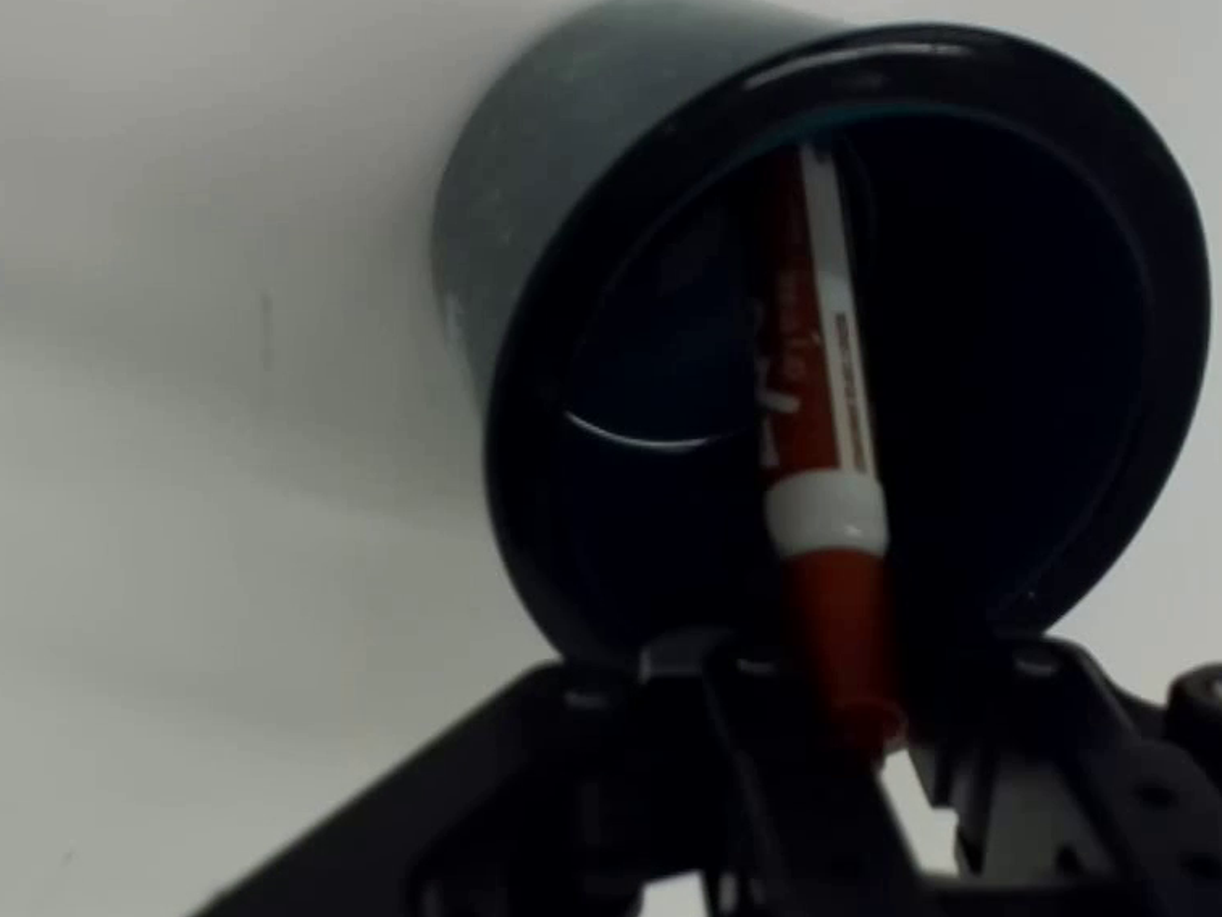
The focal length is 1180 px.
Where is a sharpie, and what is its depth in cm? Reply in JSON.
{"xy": [822, 430], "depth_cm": 15.7}
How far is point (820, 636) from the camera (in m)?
0.143
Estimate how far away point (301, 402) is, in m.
0.232
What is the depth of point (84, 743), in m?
0.255
